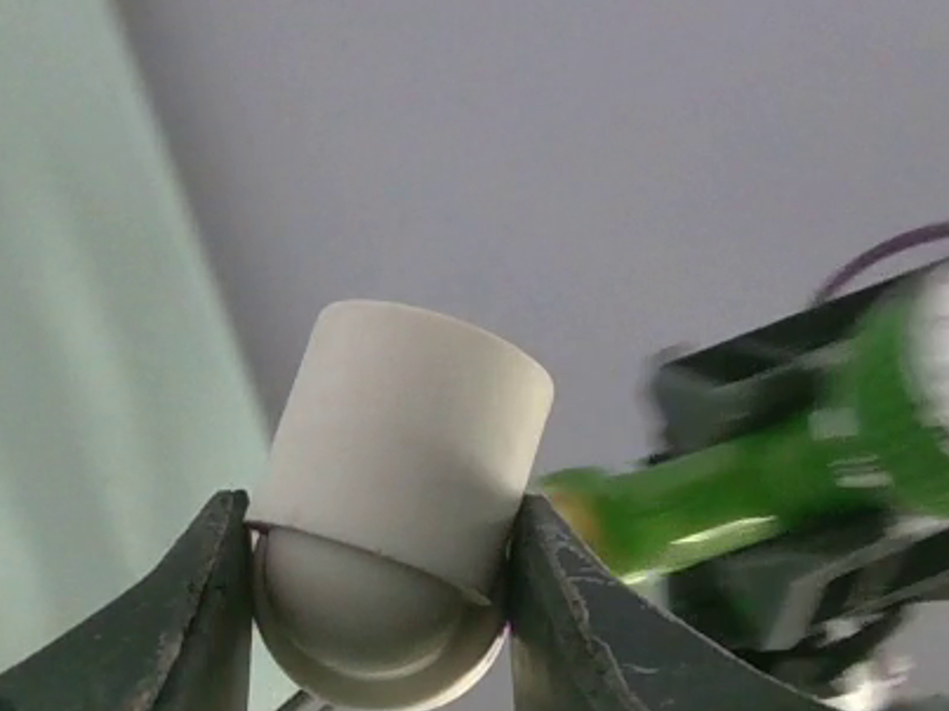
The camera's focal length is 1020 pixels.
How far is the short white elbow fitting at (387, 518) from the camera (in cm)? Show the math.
Actual span ≈ 5.3 cm
Edges: (349, 707), (430, 313)
Span in pixels = √((430 - 349)² + (707 - 313)²) = 402 px
Depth = focal length · actual span / span in pixels = 1020 · 5.3 / 402 = 13.4 cm
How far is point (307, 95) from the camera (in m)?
0.907
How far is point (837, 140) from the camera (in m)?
0.756
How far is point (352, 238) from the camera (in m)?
0.914
